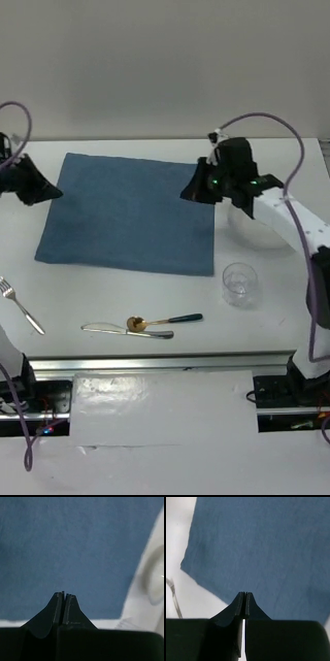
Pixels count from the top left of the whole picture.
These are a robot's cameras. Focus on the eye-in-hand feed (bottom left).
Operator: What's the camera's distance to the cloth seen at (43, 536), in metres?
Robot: 0.282 m
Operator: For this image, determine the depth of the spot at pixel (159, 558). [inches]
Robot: 22.3 in
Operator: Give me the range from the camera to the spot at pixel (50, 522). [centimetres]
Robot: 28.2 cm
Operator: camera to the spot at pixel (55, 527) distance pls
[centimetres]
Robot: 29.1 cm
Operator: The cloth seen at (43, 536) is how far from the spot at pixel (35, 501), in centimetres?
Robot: 5.3 cm
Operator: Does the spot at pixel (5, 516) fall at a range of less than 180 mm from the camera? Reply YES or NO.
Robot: NO
